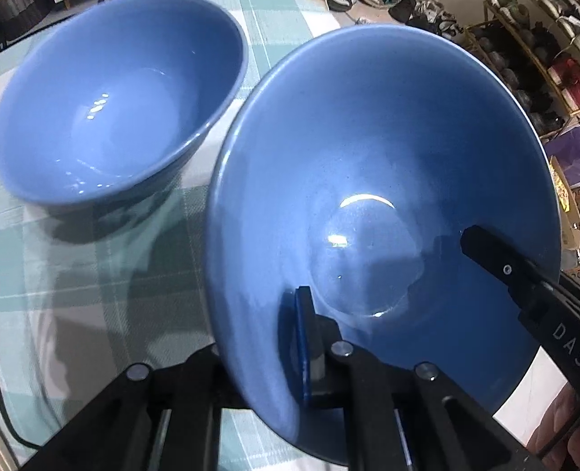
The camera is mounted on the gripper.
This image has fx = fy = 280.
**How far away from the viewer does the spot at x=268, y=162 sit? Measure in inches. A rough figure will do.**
About 3 inches

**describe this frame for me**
Two empty blue bowls are seen from above on a checked cloth, with black gripper parts around the larger-looking one and a cluttered shoe rack in the top right corner.

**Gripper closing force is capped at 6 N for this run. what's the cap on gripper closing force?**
The closing force is capped at 6 N.

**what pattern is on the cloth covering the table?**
It has a checked pattern in pale green-blue and white.

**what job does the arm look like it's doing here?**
It looks like the gripper is handling one of the bowls, possibly to move or stack it.

